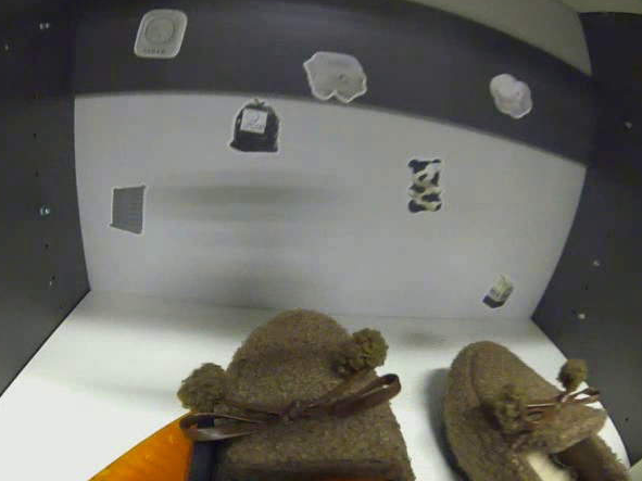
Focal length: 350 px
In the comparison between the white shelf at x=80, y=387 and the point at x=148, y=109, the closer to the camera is the white shelf at x=80, y=387.
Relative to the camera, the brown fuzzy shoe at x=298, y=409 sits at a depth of 9.9 cm.
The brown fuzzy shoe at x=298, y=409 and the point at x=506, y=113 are 31.2 cm apart.
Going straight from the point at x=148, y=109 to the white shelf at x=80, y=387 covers 24.2 cm.
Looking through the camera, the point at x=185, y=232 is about 28.1 cm away.
